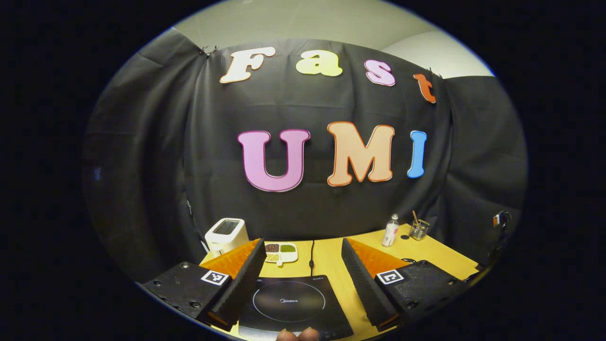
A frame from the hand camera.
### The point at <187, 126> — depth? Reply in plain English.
Estimated at 55.3 centimetres.

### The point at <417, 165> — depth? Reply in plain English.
Estimated at 64.9 centimetres.

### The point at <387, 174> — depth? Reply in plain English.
Estimated at 64.7 centimetres.

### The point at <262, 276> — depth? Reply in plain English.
Estimated at 41.4 centimetres.

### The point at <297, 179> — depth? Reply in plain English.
Estimated at 62.6 centimetres.

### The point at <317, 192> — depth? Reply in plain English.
Estimated at 64.4 centimetres.

